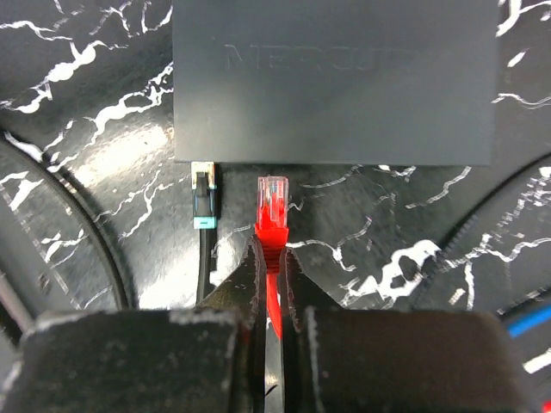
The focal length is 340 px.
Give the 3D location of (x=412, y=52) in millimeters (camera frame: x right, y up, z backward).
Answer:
(65, 76, -162)

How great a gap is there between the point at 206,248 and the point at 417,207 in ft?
0.406

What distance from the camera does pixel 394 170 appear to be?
0.193 meters

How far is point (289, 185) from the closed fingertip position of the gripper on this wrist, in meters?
0.055

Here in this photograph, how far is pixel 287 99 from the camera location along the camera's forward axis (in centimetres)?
16.2

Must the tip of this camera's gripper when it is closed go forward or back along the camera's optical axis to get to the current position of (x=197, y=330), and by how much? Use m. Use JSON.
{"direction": "back", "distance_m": 0.108}

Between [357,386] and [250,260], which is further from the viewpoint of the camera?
[250,260]

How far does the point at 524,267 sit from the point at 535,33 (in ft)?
0.441

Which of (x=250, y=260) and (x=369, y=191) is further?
(x=369, y=191)

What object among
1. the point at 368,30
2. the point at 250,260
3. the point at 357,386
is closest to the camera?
the point at 357,386

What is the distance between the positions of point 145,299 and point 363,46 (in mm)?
180

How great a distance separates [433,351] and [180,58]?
16.5 cm

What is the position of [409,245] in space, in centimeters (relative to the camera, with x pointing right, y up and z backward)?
(7.7, -2.1, -19.7)

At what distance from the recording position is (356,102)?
0.164 meters

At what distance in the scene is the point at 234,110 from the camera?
162 mm

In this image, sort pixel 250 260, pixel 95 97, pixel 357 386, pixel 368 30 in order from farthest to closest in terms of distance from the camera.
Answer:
1. pixel 95 97
2. pixel 368 30
3. pixel 250 260
4. pixel 357 386

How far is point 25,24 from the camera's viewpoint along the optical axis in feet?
0.586

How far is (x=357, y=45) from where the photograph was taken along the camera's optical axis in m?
0.161

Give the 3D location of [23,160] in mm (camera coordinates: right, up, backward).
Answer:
(-142, 28, -185)

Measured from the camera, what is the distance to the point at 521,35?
0.188 m

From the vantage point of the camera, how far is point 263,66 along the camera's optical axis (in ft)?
0.526

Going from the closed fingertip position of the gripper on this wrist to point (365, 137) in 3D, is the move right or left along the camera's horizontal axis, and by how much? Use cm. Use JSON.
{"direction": "right", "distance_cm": 4.4}

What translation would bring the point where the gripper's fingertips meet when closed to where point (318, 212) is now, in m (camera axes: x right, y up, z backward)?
(0.024, 0.018, -0.044)

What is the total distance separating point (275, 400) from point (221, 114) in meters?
0.169

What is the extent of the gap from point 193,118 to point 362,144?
83 millimetres

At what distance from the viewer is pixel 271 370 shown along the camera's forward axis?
201 mm

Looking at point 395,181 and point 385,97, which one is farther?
point 395,181
